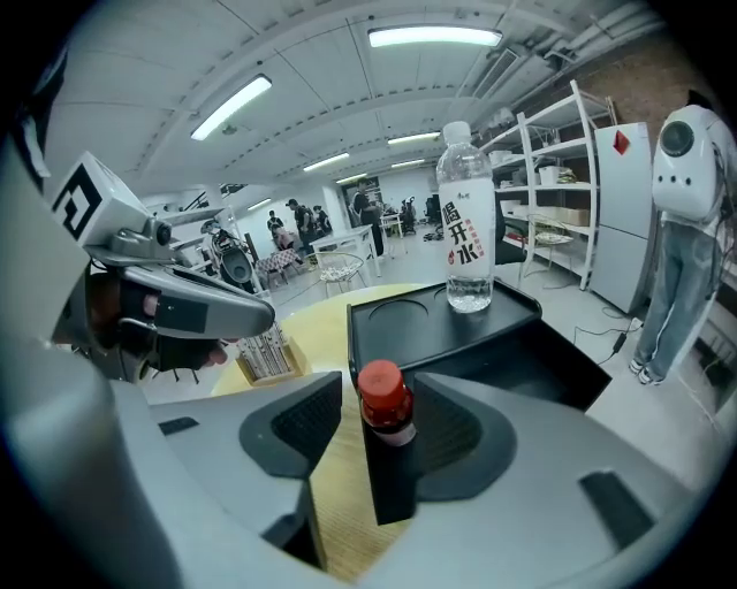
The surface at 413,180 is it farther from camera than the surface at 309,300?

yes

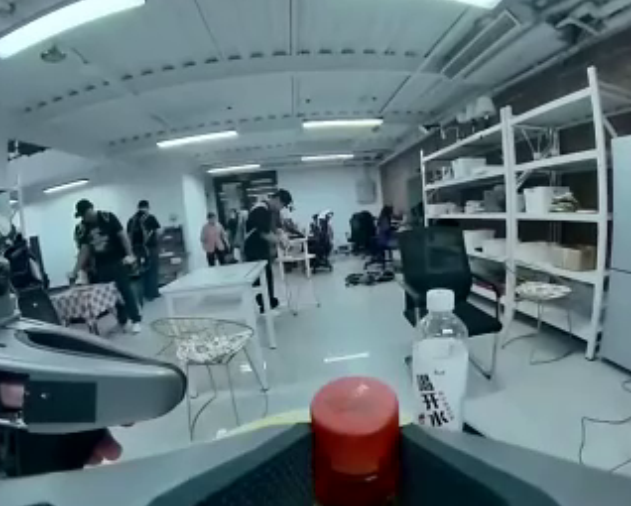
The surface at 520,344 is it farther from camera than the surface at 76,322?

no

